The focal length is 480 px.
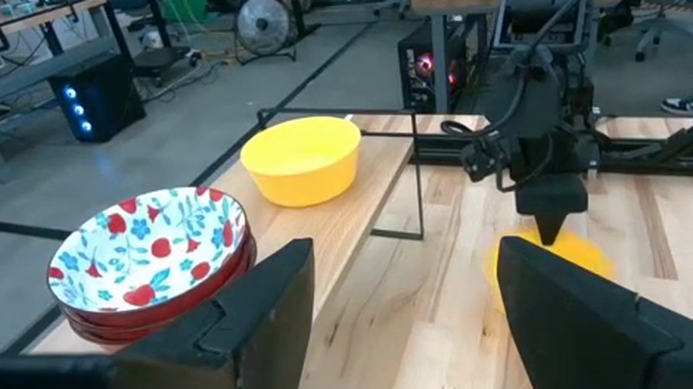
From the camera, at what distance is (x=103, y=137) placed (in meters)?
3.304

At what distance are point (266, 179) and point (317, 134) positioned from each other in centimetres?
7.8

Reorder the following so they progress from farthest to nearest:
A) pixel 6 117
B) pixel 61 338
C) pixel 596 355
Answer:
pixel 6 117 → pixel 61 338 → pixel 596 355

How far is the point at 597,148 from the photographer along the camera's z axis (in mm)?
687

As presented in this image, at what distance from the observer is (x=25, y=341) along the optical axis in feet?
5.955

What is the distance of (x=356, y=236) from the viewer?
0.412 metres

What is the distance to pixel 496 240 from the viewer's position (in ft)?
1.957

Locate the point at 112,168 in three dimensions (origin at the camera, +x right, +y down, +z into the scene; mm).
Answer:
(-1405, -157, 2924)

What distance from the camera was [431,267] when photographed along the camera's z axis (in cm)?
57.8

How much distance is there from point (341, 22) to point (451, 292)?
4.807m

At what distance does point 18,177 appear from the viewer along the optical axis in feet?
9.923

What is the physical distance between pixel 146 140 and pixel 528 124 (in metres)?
3.197

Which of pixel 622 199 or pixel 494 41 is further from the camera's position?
pixel 622 199

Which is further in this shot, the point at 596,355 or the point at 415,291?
the point at 415,291

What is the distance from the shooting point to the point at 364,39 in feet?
14.614

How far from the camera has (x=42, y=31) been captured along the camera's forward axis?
137.59 inches

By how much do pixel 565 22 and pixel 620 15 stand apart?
359.4 cm

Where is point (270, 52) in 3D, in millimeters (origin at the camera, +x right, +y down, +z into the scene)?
(-693, -1307, 4371)

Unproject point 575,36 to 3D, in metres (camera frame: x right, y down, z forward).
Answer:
(0.207, -0.143, 0.415)

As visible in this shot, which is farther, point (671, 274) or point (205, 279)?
point (671, 274)

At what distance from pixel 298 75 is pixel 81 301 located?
12.120ft

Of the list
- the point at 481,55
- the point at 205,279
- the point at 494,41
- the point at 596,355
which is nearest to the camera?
the point at 596,355

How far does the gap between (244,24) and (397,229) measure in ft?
13.289
